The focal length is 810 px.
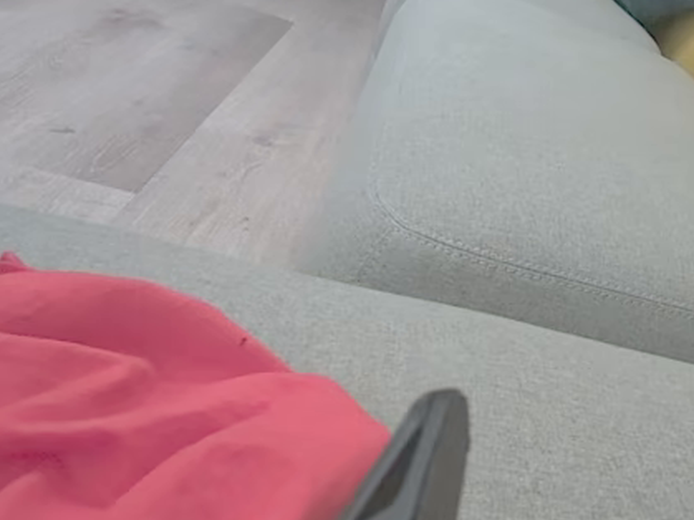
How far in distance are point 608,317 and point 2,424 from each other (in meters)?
0.419

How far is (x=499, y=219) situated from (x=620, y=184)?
0.480 ft

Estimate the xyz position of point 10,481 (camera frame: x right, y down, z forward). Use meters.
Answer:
(-0.083, 0.058, 0.238)

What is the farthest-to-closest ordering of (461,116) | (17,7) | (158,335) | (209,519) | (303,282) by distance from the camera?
(17,7) > (461,116) > (303,282) > (158,335) > (209,519)

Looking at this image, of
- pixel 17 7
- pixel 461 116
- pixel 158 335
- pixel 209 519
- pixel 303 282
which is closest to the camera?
pixel 209 519

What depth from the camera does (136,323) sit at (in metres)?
0.292

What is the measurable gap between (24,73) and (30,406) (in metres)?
1.425

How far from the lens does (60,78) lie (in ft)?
5.202

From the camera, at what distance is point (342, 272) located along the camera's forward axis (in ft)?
1.961

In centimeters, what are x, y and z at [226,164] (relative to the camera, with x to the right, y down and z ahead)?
(-17.8, -14.8, 143.3)

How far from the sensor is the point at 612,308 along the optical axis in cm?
56.3

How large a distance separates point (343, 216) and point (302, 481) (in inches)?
16.85

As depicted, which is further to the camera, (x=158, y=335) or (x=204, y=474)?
(x=158, y=335)

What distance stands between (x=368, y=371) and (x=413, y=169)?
330mm

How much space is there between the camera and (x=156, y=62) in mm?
1794

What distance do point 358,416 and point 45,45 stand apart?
5.230ft

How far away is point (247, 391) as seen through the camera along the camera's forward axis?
0.269 metres

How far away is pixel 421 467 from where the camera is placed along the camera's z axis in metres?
0.088

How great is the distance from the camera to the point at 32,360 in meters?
0.266

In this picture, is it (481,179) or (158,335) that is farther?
(481,179)

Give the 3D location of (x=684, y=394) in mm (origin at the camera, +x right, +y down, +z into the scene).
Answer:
(163, 66, 376)

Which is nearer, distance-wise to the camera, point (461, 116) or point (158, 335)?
point (158, 335)

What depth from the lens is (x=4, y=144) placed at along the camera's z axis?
1.322 meters
